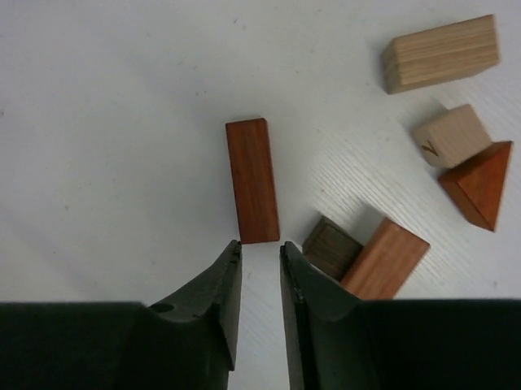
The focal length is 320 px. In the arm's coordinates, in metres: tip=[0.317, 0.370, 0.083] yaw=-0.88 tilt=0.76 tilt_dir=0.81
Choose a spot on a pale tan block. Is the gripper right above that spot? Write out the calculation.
Pale tan block: at (454, 136)
Spot straight below the gripper: (274, 219)
Error right in the image ~ 0.115 m
Error up in the image ~ 0.056 m
Image right, in the arm's axes = (cos(yaw), sin(yaw)) = (cos(-0.88), sin(-0.88)) = (0.637, -0.771)
Image up, in the arm's axes = (-sin(yaw), cos(yaw)) = (0.771, 0.637)
Move = error right * image right + error up * image up = 0.115 * (0.637, -0.771) + 0.056 * (0.771, 0.637) = (0.116, -0.053) m
New position = tip + move = (0.317, 0.370) + (0.116, -0.053) = (0.433, 0.317) m
Distance to move = sqrt(0.116**2 + (-0.053)**2) = 0.128 m
Lined up (within 0.02 m)? 0.128 >= 0.02, so no
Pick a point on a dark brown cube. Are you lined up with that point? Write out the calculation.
Dark brown cube: at (330, 248)
Spot straight below the gripper: (274, 219)
Error right in the image ~ 0.038 m
Error up in the image ~ -0.016 m
Image right, in the arm's axes = (cos(yaw), sin(yaw)) = (cos(-0.88), sin(-0.88)) = (0.637, -0.771)
Image up, in the arm's axes = (-sin(yaw), cos(yaw)) = (0.771, 0.637)
Move = error right * image right + error up * image up = 0.038 * (0.637, -0.771) + (-0.016) * (0.771, 0.637) = (0.012, -0.039) m
New position = tip + move = (0.317, 0.370) + (0.012, -0.039) = (0.329, 0.331) m
Distance to move = sqrt(0.012**2 + (-0.039)**2) = 0.041 m
Lined up (within 0.02 m)? 0.041 >= 0.02, so no
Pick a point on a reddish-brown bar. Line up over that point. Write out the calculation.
Reddish-brown bar: at (248, 138)
Spot straight below the gripper: (274, 219)
Error right in the image ~ -0.017 m
Error up in the image ~ 0.057 m
Image right, in the arm's axes = (cos(yaw), sin(yaw)) = (cos(-0.88), sin(-0.88)) = (0.637, -0.771)
Image up, in the arm's axes = (-sin(yaw), cos(yaw)) = (0.771, 0.637)
Move = error right * image right + error up * image up = -0.017 * (0.637, -0.771) + 0.057 * (0.771, 0.637) = (0.033, 0.049) m
New position = tip + move = (0.317, 0.370) + (0.033, 0.049) = (0.350, 0.419) m
Distance to move = sqrt(0.033**2 + 0.049**2) = 0.059 m
Lined up to begin with (within 0.02 m)? 0.059 >= 0.02, so no
